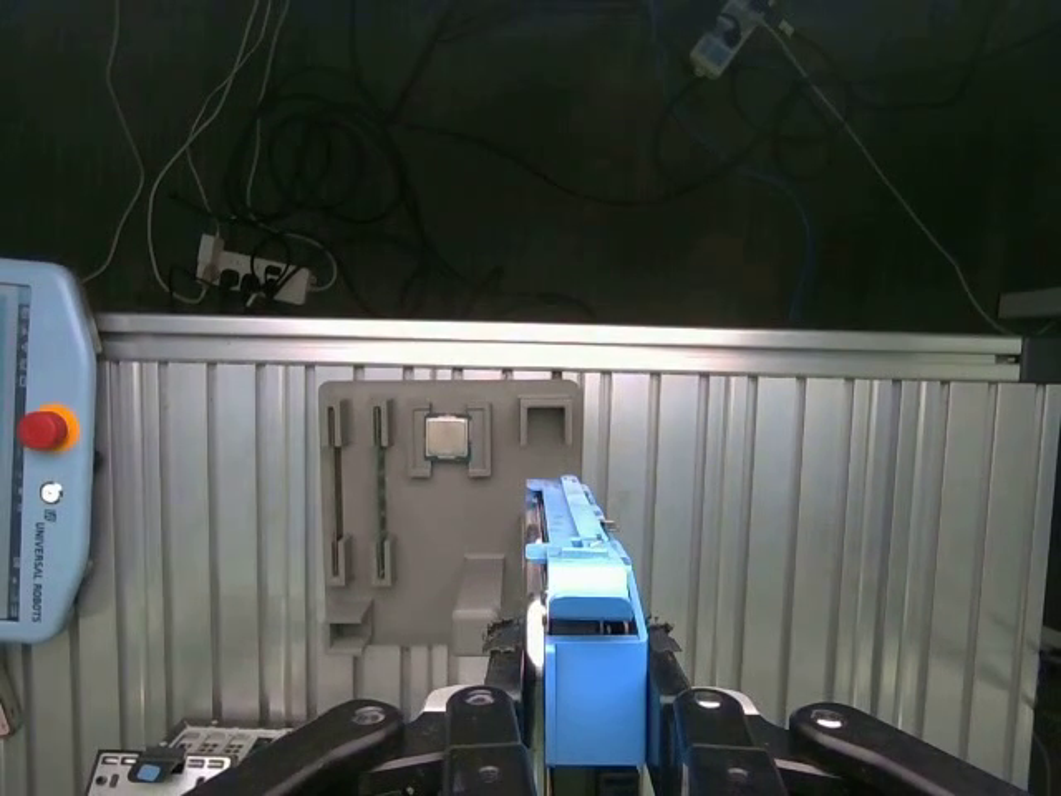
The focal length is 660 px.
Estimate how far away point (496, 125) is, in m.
1.312
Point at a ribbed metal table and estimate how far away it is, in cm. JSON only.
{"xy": [796, 499], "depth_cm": 53.8}
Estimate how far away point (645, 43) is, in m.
1.299
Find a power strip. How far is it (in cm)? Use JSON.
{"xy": [251, 267], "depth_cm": 131.4}
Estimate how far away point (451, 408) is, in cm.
51.9
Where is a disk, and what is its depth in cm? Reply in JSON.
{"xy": [584, 606], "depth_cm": 13.5}
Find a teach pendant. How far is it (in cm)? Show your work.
Pixel: (33, 466)
Edge pixels: (48, 264), (48, 637)
Size in the image = 637 - 264 = 373 px
Actual size ≈ 28.7 cm
Distance = focal length × actual size / size in the image = 660 × 28.7 / 373 = 50.8 cm
